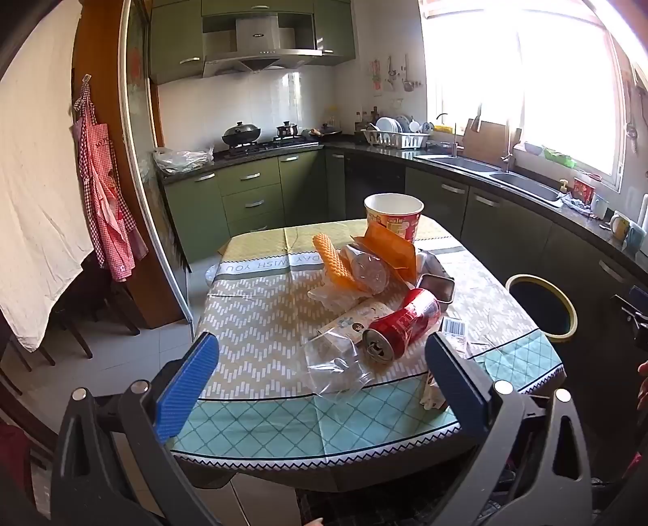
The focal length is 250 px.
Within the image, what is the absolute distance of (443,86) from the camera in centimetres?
134.1

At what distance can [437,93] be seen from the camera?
1.384 m

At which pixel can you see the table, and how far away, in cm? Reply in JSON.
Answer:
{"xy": [259, 323], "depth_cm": 39.2}

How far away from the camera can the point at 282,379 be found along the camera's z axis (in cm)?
30.2

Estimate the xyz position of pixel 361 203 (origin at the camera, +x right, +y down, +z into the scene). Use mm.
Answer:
(278, -430, 1671)

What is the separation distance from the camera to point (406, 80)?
1.455m

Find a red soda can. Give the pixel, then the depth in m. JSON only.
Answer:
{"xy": [400, 323], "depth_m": 0.285}

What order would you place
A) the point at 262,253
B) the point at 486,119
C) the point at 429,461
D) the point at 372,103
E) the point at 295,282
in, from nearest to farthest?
the point at 429,461, the point at 295,282, the point at 262,253, the point at 486,119, the point at 372,103

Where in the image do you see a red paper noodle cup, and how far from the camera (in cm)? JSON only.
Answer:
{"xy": [393, 216], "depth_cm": 46.7}

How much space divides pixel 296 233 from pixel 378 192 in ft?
3.275

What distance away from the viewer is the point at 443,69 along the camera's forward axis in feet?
4.102

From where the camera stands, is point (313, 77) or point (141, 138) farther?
point (313, 77)

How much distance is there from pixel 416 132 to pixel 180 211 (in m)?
1.775

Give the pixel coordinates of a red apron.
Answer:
[105,202]

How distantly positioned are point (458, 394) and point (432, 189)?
1.200 m

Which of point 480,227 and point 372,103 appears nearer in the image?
point 480,227

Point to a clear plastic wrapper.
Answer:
(335, 364)

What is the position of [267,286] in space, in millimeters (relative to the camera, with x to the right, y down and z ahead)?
(-105, 40, 473)

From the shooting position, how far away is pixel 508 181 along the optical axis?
37.37 inches

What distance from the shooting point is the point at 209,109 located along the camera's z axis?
66.75 inches

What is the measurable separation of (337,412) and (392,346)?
4.08 inches

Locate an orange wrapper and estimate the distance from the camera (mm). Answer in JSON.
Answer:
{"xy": [388, 251], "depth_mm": 412}

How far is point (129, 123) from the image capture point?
0.735 metres
